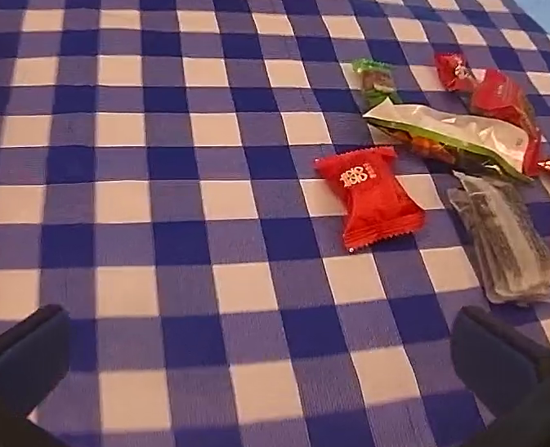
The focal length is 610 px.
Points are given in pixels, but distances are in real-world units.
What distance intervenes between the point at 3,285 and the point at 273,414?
0.447ft

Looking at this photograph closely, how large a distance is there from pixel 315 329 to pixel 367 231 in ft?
0.201

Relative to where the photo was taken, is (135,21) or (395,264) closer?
(395,264)

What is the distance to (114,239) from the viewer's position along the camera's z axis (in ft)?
0.965

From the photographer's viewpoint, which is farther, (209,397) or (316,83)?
(316,83)

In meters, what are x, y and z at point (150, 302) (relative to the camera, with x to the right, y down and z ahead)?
(-0.057, 0.037, 0.277)

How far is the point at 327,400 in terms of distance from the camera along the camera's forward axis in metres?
0.262

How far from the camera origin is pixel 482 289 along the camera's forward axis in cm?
31.6

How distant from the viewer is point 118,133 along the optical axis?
340 millimetres

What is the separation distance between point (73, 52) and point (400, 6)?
0.273 metres

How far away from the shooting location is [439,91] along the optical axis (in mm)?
425

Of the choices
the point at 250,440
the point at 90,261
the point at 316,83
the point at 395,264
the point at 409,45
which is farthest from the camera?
the point at 409,45

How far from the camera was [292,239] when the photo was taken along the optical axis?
316 mm

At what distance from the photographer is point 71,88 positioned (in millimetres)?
357

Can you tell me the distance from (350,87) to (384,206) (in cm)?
12.6

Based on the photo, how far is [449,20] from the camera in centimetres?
48.8

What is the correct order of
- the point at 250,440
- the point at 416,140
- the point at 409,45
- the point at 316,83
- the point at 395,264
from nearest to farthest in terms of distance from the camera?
the point at 250,440 < the point at 395,264 < the point at 416,140 < the point at 316,83 < the point at 409,45

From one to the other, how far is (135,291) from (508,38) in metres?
0.393

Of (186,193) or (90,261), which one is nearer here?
(90,261)

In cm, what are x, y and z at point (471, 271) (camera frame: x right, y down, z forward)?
(10.7, 2.8, 32.3)

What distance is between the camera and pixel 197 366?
26.1cm

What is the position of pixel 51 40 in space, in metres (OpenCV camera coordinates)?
(-0.152, -0.122, 0.380)

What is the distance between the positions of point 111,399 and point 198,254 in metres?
0.087
